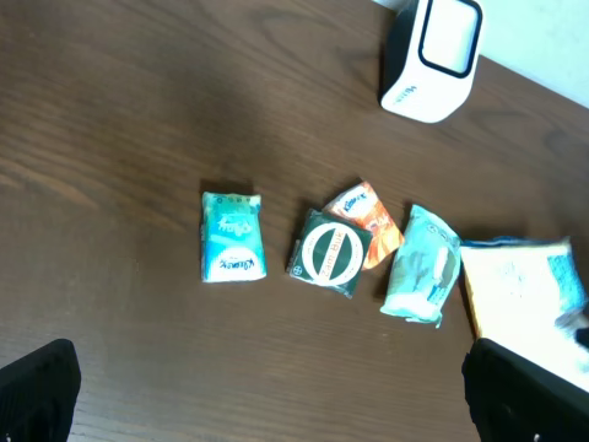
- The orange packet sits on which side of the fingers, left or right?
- Right
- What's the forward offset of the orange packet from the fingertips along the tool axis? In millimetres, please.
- 285 mm
